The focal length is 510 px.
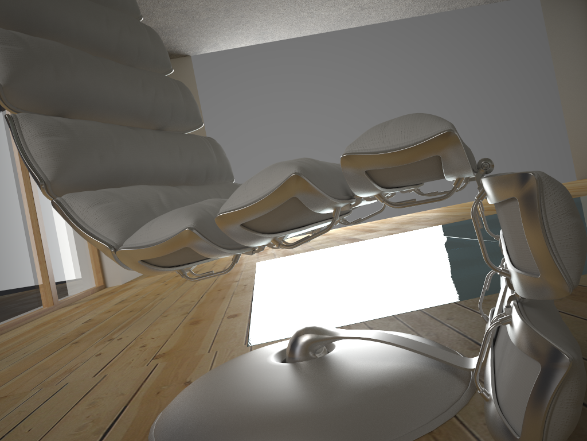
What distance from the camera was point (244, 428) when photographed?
676 millimetres

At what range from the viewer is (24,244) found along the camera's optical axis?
292cm

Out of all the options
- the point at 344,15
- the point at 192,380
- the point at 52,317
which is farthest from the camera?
the point at 344,15

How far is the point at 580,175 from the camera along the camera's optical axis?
6.57 meters

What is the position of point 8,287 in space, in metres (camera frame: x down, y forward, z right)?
(0.43, 2.65, -1.48)

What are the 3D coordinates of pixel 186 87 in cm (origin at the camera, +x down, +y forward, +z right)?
(-27, 119, -25)

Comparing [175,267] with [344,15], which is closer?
[175,267]

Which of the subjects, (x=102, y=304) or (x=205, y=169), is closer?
(x=205, y=169)

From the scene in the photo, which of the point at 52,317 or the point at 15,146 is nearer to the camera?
the point at 52,317

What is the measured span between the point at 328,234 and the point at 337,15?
2.57 metres

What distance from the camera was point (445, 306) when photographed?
128cm

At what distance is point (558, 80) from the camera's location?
6.59 m

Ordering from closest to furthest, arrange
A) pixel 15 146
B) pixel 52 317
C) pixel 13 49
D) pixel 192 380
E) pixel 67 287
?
pixel 13 49
pixel 192 380
pixel 52 317
pixel 15 146
pixel 67 287

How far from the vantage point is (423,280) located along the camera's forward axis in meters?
1.68

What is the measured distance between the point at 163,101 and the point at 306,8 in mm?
4877

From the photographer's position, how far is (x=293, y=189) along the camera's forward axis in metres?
0.57

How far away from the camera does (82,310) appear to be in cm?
281

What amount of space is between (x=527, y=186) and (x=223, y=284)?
2.35 metres

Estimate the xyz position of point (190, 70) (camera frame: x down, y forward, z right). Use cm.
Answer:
(-166, 629, -127)

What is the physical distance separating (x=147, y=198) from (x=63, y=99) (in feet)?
0.77

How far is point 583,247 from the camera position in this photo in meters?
0.49

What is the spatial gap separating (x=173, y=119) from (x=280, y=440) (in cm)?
73

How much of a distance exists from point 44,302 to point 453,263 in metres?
2.39
